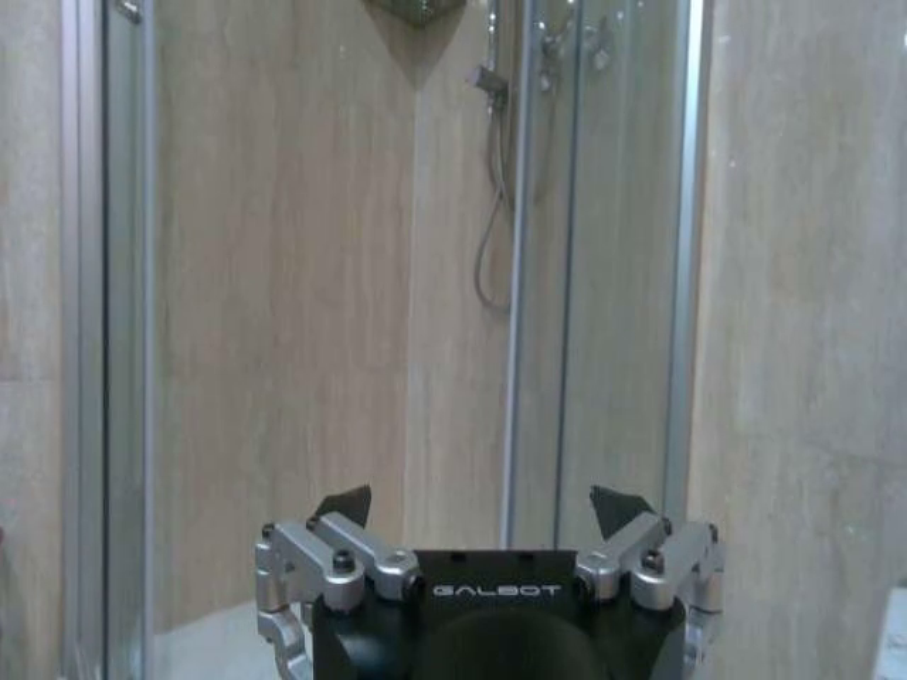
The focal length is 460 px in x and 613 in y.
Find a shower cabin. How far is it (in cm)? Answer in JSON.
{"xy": [379, 237], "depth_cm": 140.8}
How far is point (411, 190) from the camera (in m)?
1.472
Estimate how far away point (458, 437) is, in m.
1.309
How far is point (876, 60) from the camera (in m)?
0.683
